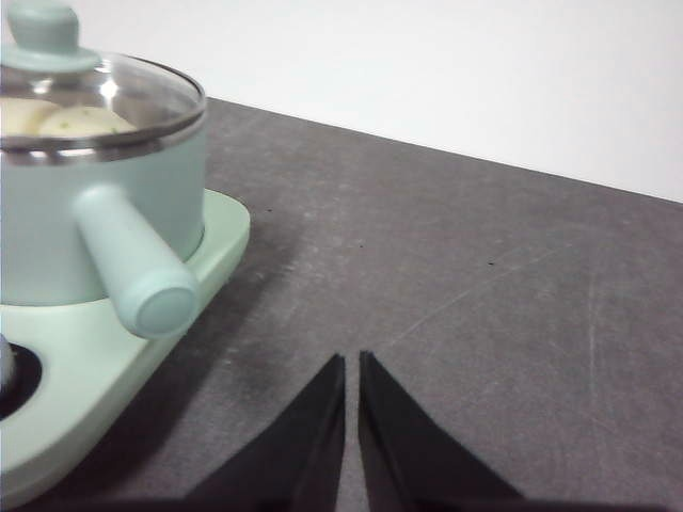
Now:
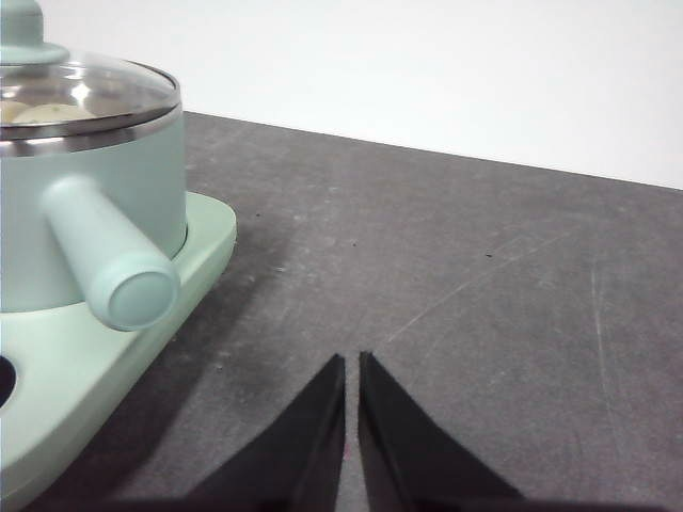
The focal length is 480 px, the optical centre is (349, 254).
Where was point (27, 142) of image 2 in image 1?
[60, 152]
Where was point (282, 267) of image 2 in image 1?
[290, 265]
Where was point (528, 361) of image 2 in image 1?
[522, 372]
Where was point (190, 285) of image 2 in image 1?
[206, 285]
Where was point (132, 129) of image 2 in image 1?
[159, 140]
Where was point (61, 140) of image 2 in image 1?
[92, 151]
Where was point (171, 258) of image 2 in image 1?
[188, 259]
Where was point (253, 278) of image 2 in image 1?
[262, 276]
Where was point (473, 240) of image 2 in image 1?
[477, 247]
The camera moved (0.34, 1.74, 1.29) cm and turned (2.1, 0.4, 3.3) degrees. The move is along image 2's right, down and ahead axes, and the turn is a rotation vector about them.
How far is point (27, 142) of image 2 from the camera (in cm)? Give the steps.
Match in image 1: (60, 152)
Lens distortion: small
Without the rotation = (60, 152) rotated by (-2.1, -0.4, -3.3) degrees = (52, 187)
Parallax in y = 187 - 142 = 45 px
Pixels from centre = 187 - 254 = -67 px
Depth = (focal length * move down - pixels from centre * move ahead) / parallax = (480 * 1.74 - (-67) * 1.29) / 45 = (835.2 - (-86.43)) / 45 = 921.63 / 45 = 20.5 cm
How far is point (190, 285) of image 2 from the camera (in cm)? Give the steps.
Match in image 1: (206, 285)
Lens distortion: small
Without the rotation = (206, 285) rotated by (-2.1, -0.4, -3.3) degrees = (204, 311)
Parallax in y = 311 - 285 = 26 px
Pixels from centre = 311 - 254 = 57 px
Depth = (focal length * move down - pixels from centre * move ahead) / parallax = (480 * 1.74 - 57 * 1.29) / 26 = (835.2 - 73.53) / 26 = 761.67 / 26 = 29.3 cm
